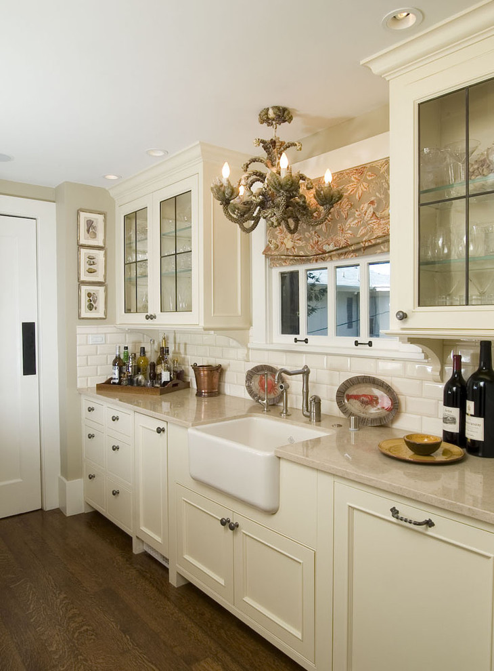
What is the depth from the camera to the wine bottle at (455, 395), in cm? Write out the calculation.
Edges: (454, 354), (453, 444)
Physical span parallel to the image plane ≈ 35.0 cm
Span in pixels = √((454 - 453)² + (444 - 354)²) = 90 px
Focal length ≈ 480 px
Depth = focal length · physical span / span in pixels = 480 · 35.0 / 90 = 186.7 cm
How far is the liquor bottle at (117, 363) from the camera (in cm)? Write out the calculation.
Edges: (118, 346), (116, 384)
Physical span parallel to the image plane ≈ 28.4 cm
Span in pixels = √((118 - 116)² + (384 - 346)²) = 38 px
Depth = focal length · physical span / span in pixels = 480 · 28.4 / 38 = 358.7 cm
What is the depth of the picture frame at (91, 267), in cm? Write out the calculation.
Edges: (90, 248), (90, 283)
Physical span parallel to the image plane ≈ 25.8 cm
Span in pixels = 283 - 248 = 35 px
Depth = focal length · physical span / span in pixels = 480 · 25.8 / 35 = 353.8 cm
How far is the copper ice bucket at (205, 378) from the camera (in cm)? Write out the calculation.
Edges: (206, 364), (206, 397)
Physical span parallel to the image plane ≈ 21.3 cm
Span in pixels = 397 - 364 = 33 px
Depth = focal length · physical span / span in pixels = 480 · 21.3 / 33 = 309.8 cm
